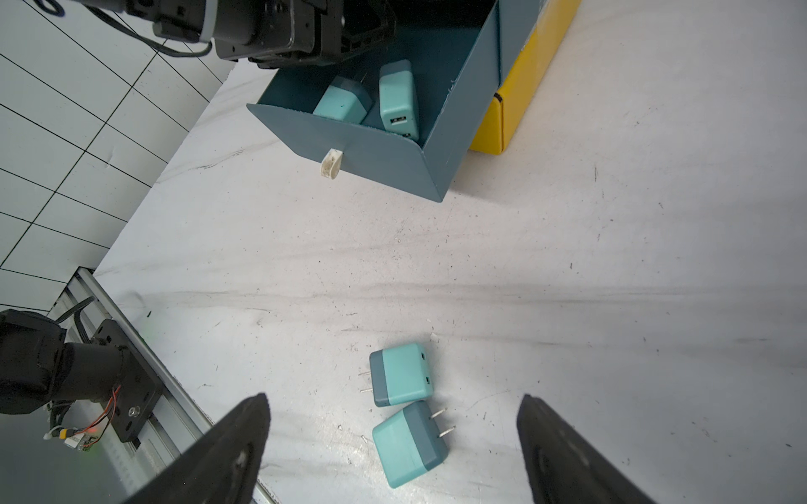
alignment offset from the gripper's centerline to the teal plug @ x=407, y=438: Right by 1.0 cm, then down by 12.3 cm.
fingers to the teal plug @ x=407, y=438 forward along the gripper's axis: 6.9 cm.
